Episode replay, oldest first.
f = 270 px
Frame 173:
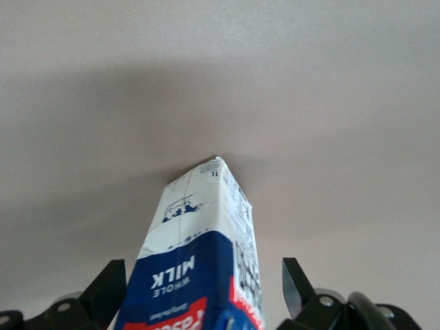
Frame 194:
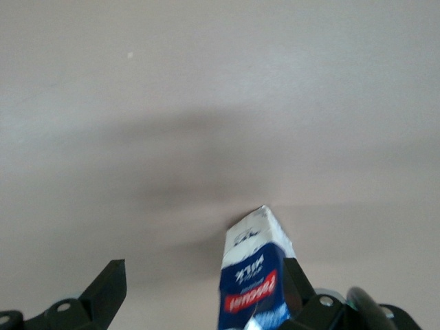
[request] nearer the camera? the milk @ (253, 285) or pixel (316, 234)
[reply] The milk @ (253, 285).
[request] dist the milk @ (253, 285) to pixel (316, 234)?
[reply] 19.6 cm.
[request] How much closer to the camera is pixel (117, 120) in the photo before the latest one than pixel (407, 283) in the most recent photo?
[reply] 16.0 cm.
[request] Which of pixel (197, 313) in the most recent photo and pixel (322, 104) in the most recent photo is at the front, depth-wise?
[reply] Pixel (322, 104) in the most recent photo.
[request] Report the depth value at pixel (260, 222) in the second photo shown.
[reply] 34.9 cm.
